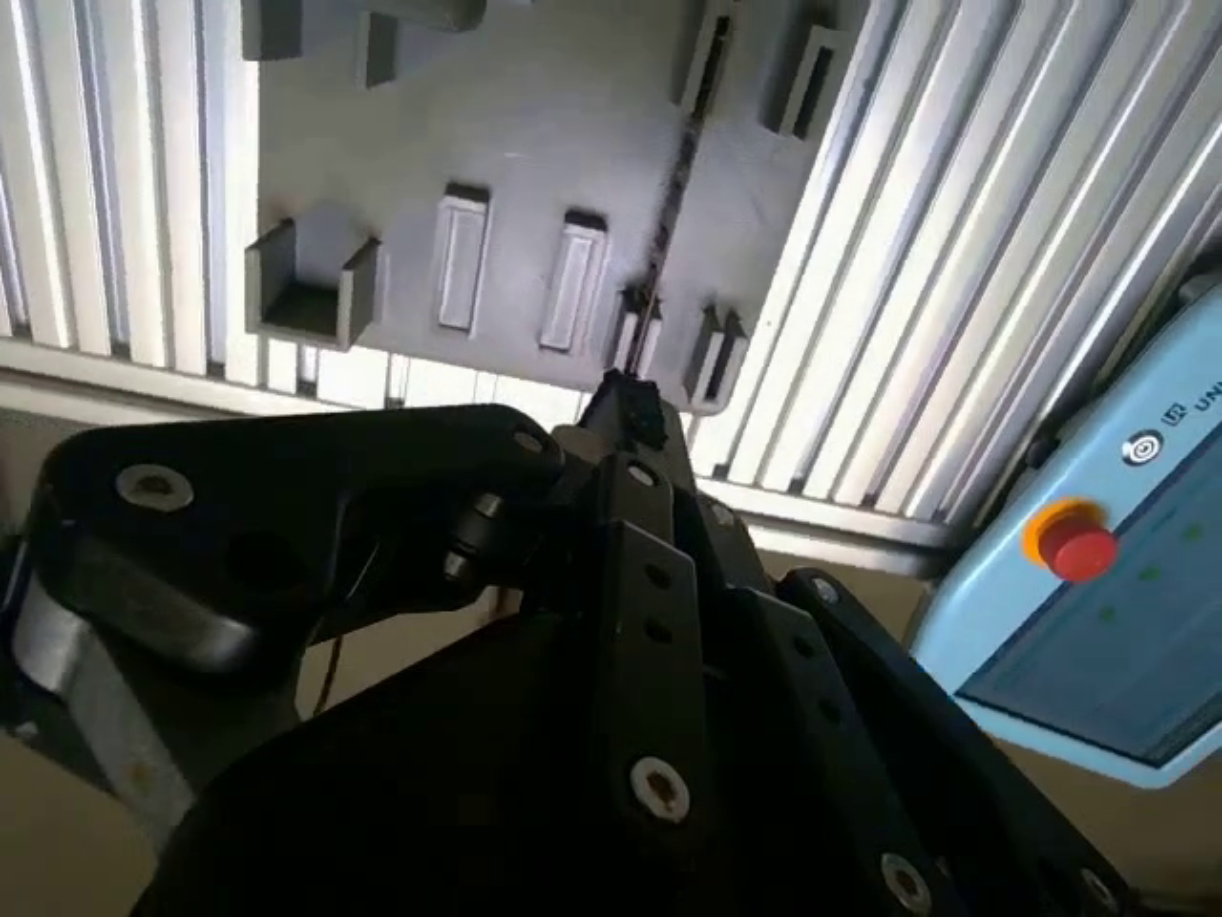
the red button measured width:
30 mm
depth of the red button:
328 mm
